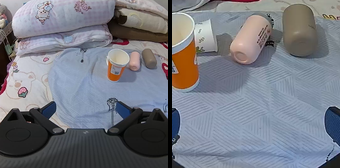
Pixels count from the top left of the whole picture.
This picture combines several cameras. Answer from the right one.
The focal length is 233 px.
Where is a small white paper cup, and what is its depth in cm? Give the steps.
Pixel: (206, 37)
Opposite edges: (203, 21), (207, 52)
Size in pixels = sqrt((207 - 203)**2 + (52 - 21)**2) = 31 px
Physical size ~ 6.6 cm
Depth = focal length * physical size / size in pixels = 233 * 6.6 / 31 = 49.6 cm
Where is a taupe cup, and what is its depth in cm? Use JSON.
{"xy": [298, 29], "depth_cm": 46.9}
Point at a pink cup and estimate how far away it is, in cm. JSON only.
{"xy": [251, 40], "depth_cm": 46.0}
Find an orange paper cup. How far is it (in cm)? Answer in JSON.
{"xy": [178, 51], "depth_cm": 34.7}
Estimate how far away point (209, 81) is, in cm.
45.6
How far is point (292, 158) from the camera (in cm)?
35.6
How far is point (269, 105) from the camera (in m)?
0.421
